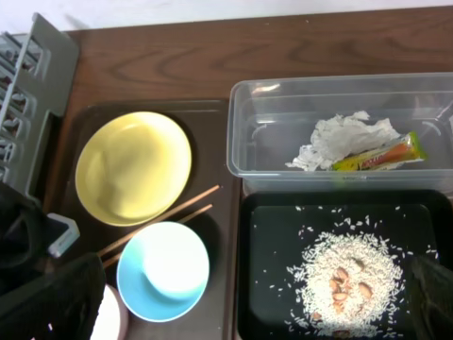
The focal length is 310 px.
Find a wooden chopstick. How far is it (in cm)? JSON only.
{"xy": [207, 208], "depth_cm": 45.1}
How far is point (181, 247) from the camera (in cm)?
42.4
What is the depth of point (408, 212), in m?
0.417
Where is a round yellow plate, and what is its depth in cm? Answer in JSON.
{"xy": [133, 169], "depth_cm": 48.8}
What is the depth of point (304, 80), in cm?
39.9
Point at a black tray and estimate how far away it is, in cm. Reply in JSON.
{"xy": [418, 226], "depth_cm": 41.0}
